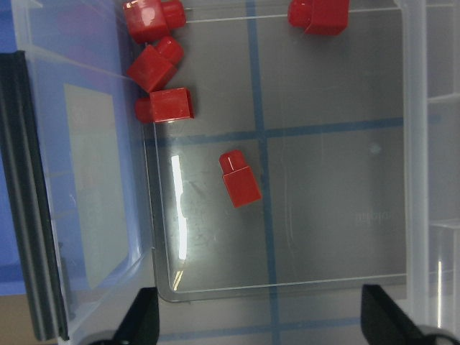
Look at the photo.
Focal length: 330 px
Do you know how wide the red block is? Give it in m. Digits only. 0.032
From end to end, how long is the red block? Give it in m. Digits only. 0.058
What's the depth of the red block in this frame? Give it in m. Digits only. 0.348
